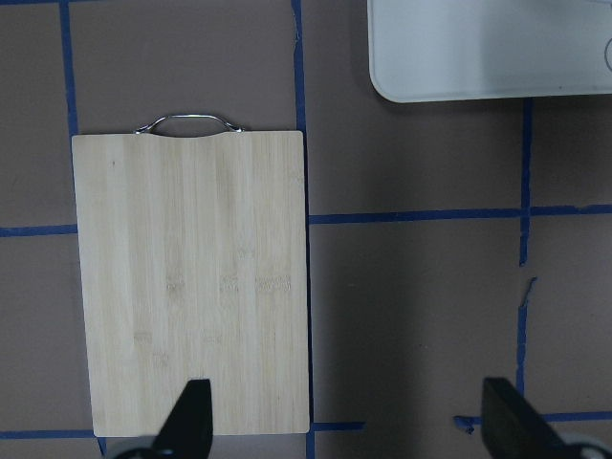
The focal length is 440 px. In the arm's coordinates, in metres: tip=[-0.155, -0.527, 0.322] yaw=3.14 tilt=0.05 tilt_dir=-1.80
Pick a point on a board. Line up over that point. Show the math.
Board: at (192, 224)
Going straight down, the gripper lands at: (319, 264)
Offset right in the picture ≈ -0.132 m
Offset up in the picture ≈ 0.048 m
Picture right, in the arm's axes = (cos(yaw), sin(yaw)) = (cos(3.14), sin(3.14)) = (-1.000, 0.002)
Picture up, in the arm's axes = (-sin(yaw), cos(yaw)) = (-0.002, -1.000)
Move = offset right × picture right + offset up × picture up = -0.132 × (-1.000, 0.002) + 0.048 × (-0.002, -1.000) = (0.132, -0.048) m
New position = tip + move = (-0.155, -0.527) + (0.132, -0.048) = (-0.023, -0.575) m
Length of the move = √(0.132² + (-0.048)²) = 0.140 m
Lined up before moving (within 0.02 m)? 0.140 ≥ 0.02, so no
